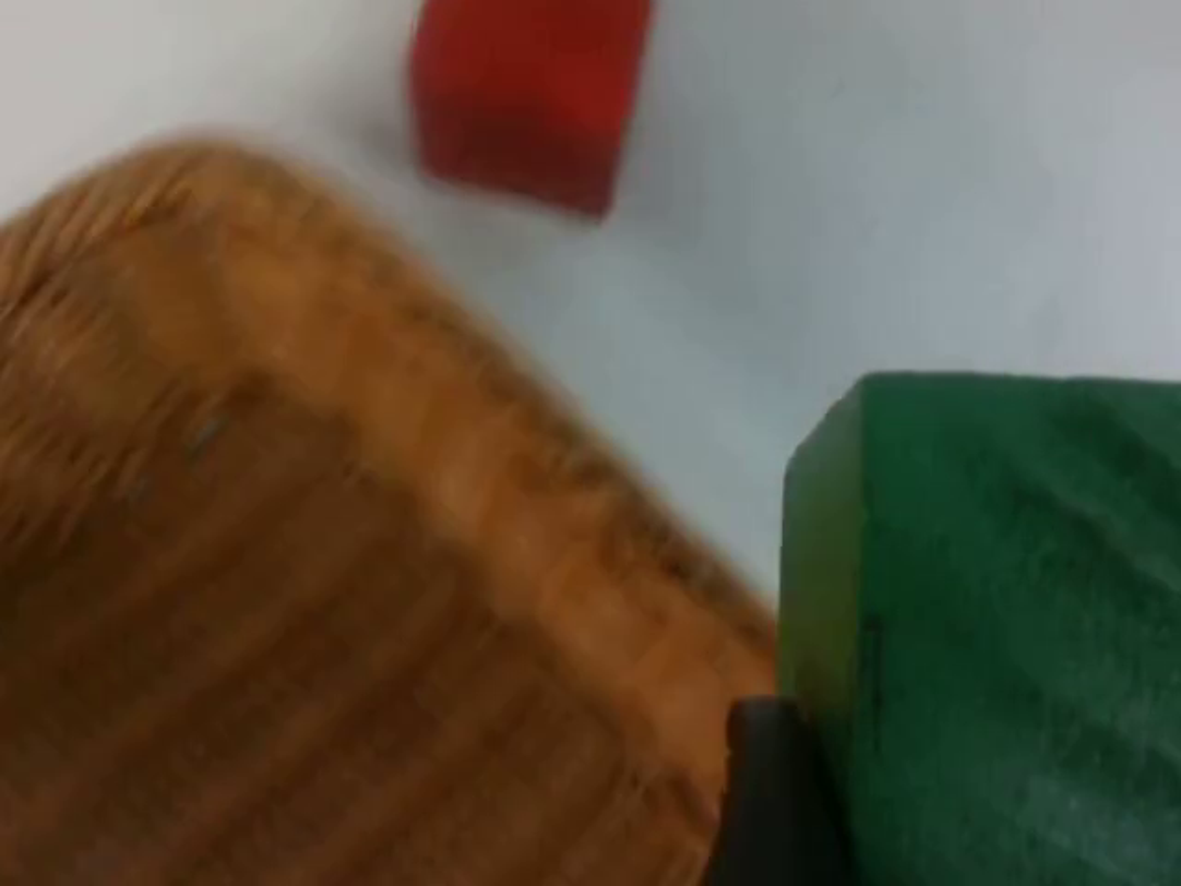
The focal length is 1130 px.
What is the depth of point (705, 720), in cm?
22.7
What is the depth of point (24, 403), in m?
0.233
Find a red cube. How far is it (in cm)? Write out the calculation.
Pixel: (523, 83)
Edge pixels: (412, 68), (632, 110)
Apparent size = √((632 - 412)² + (110 - 68)²) = 224 px
Real size ≈ 4.8 cm
Distance = focal length × real size / apparent size = 1130 × 4.8 / 224 = 24.2 cm
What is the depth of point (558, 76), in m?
0.245
